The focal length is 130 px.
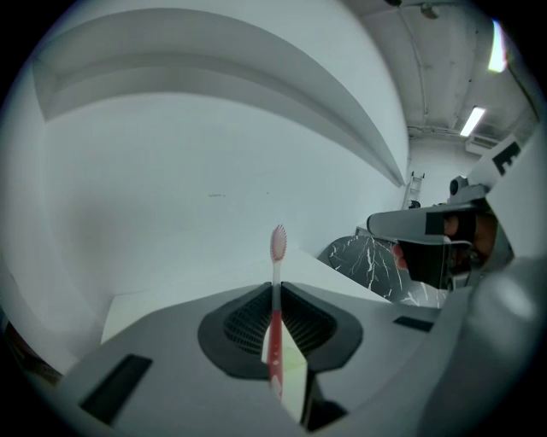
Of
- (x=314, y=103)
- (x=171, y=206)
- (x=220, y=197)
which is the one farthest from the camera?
(x=314, y=103)

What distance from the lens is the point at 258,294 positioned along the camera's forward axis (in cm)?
8.7

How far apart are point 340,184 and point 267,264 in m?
0.614

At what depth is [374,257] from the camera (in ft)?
2.132

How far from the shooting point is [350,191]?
813 mm

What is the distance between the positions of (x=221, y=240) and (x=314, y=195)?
44.9 cm

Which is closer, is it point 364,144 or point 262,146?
point 262,146

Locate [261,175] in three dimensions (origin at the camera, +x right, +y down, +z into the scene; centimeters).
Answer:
(-4.1, -14.7, 41.8)

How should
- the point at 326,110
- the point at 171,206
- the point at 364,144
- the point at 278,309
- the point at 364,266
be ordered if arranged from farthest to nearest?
1. the point at 364,144
2. the point at 364,266
3. the point at 326,110
4. the point at 171,206
5. the point at 278,309

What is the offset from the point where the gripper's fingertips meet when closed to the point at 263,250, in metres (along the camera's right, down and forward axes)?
(-0.051, 0.075, 0.405)

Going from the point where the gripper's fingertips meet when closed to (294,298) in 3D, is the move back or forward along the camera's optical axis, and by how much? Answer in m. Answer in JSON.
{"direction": "back", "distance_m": 0.025}

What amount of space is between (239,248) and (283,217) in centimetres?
21.2

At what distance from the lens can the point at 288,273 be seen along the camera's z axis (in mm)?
466

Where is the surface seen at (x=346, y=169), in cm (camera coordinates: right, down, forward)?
(44.7, -30.8, 71.0)

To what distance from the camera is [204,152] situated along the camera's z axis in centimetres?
30.1

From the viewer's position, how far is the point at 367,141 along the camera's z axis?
774 mm

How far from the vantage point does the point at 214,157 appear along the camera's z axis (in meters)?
0.319

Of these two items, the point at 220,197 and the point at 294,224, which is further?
the point at 294,224

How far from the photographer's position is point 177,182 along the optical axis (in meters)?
0.284

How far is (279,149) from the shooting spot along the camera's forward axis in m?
0.425

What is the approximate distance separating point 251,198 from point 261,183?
59mm

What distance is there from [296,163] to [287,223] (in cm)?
24.9

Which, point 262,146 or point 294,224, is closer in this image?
point 262,146

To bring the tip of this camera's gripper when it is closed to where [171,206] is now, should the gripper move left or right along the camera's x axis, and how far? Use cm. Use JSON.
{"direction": "left", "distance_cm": 28.2}

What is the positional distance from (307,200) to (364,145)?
748 millimetres

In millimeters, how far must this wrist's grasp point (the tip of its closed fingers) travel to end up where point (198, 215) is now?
328

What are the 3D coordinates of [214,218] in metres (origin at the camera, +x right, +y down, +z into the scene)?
(-0.182, 0.000, 0.370)
